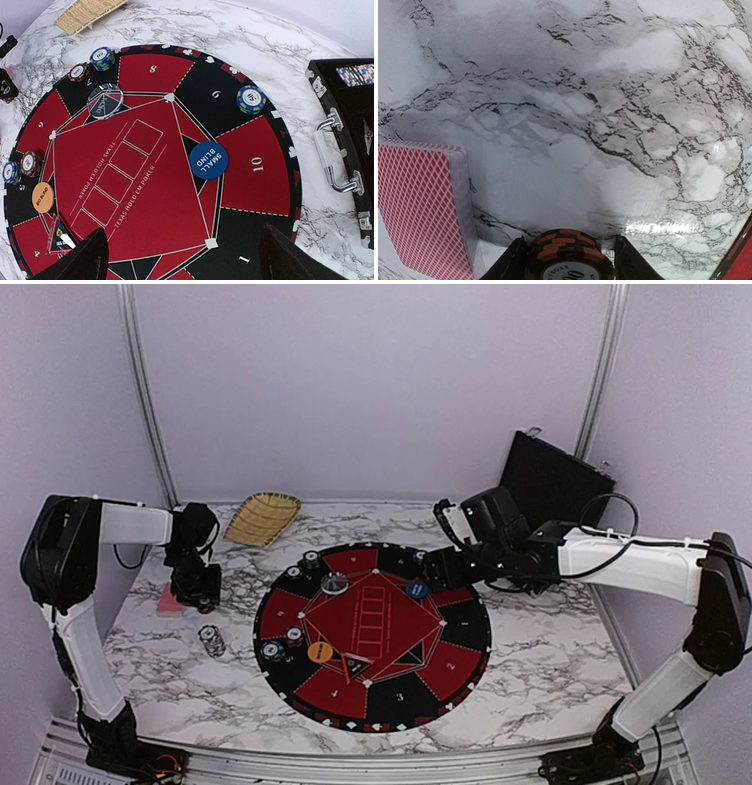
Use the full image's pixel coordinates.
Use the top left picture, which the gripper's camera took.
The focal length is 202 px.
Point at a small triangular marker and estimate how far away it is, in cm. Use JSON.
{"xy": [59, 236], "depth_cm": 22.4}
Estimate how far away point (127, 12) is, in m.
0.389
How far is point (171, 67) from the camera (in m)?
0.308
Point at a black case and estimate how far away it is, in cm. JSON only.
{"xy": [350, 116], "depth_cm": 22.9}
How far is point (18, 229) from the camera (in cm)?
23.6
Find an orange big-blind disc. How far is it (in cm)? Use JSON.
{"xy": [42, 196], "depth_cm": 25.0}
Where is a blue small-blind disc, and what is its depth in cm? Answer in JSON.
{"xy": [208, 160], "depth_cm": 24.6}
